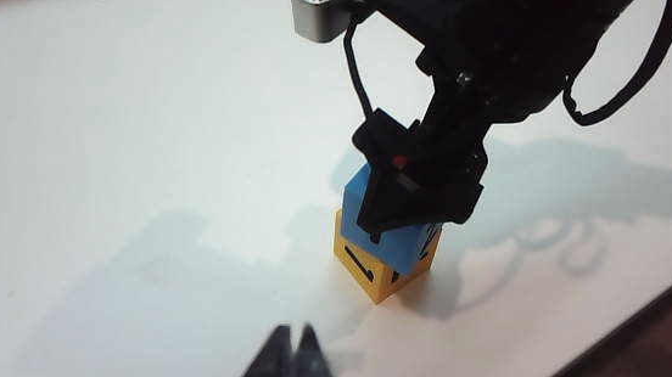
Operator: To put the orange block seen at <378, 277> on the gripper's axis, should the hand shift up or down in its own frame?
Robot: Move the gripper down.
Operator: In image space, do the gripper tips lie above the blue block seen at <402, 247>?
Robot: No.
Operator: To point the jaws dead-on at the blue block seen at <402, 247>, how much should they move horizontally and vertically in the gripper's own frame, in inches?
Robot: Move the gripper 1.5in to the right and 5.5in down.
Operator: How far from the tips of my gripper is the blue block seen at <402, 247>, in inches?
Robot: Estimated at 9.3in.
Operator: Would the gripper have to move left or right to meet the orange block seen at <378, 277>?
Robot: Right!
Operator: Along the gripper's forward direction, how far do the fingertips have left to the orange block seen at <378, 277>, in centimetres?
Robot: Close to 20.1cm.
